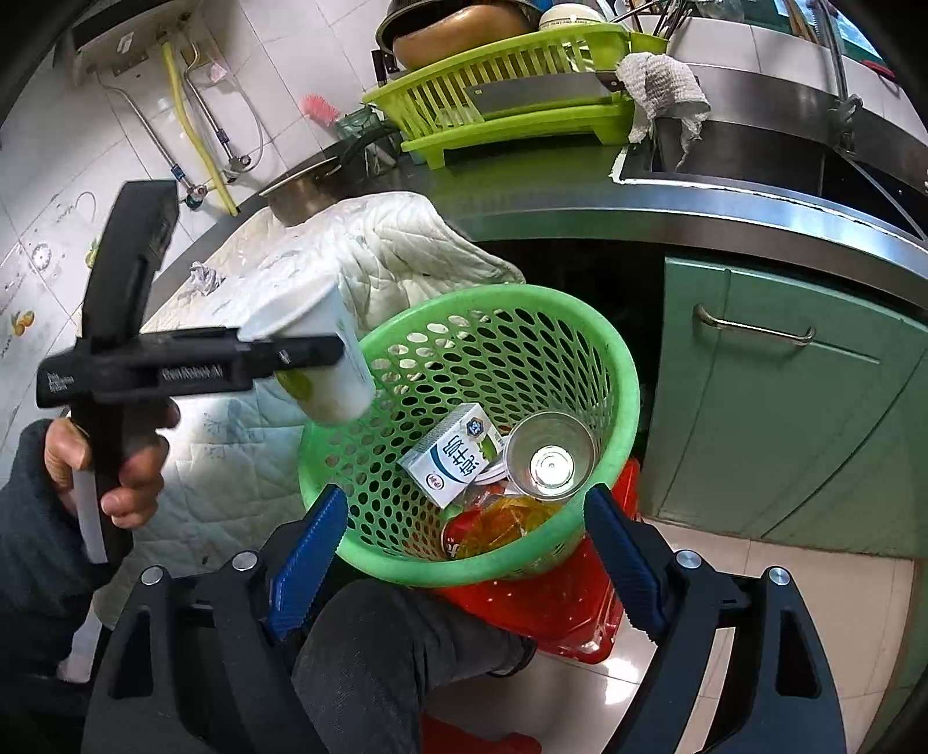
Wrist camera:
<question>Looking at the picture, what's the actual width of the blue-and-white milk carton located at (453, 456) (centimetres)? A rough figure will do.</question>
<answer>about 7 centimetres</answer>
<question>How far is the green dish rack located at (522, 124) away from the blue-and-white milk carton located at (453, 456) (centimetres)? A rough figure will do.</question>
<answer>about 44 centimetres</answer>
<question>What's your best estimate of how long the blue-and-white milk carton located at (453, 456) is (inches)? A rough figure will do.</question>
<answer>about 4 inches</answer>
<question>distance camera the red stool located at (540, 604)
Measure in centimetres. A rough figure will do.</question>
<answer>about 36 centimetres</answer>
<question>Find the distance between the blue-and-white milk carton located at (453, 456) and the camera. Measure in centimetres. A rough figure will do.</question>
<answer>about 38 centimetres</answer>
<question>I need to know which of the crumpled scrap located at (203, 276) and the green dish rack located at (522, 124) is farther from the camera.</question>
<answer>the crumpled scrap</answer>
